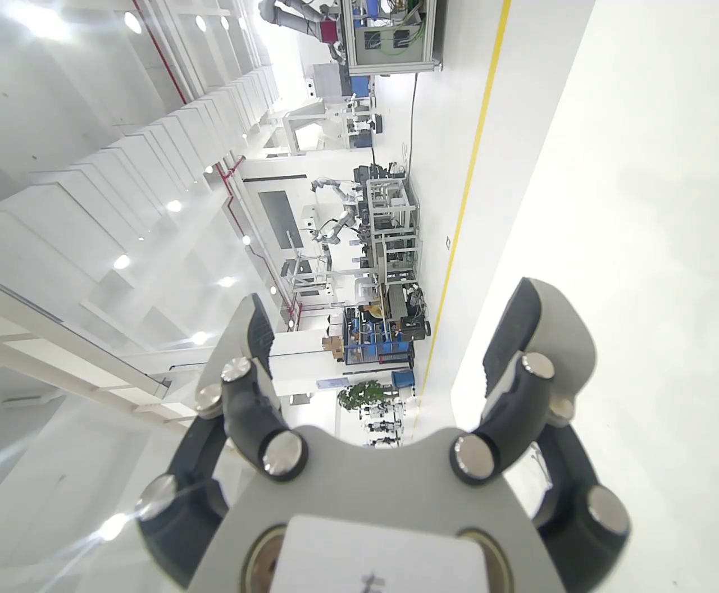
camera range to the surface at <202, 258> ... 5.61 m
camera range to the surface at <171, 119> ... 3.99 m
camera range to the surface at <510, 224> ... 1.58 m
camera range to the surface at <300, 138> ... 6.57 m
